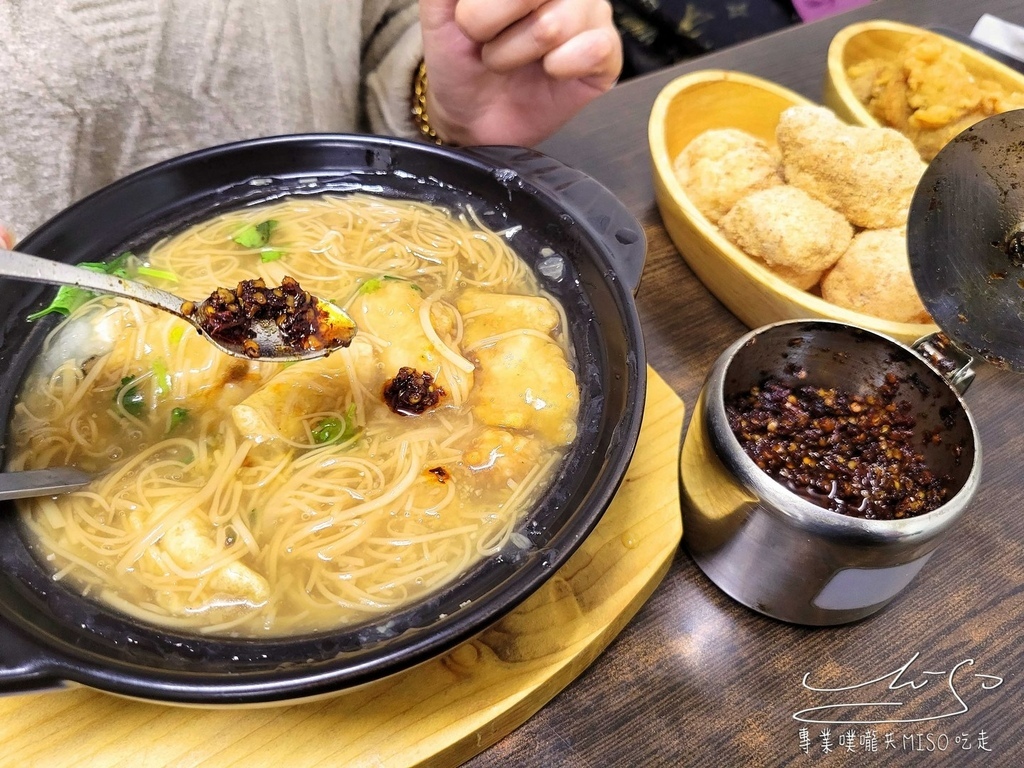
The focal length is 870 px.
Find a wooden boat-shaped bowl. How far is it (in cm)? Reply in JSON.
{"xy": [700, 233], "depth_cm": 34.0}
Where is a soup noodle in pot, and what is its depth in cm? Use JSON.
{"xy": [304, 431], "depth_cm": 27.7}
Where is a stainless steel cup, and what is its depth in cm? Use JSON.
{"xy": [794, 527], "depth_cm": 24.6}
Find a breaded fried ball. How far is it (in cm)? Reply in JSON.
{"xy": [849, 166], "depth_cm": 34.0}
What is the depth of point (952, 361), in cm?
29.2
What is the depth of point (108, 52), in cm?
31.9
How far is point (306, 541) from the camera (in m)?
0.257
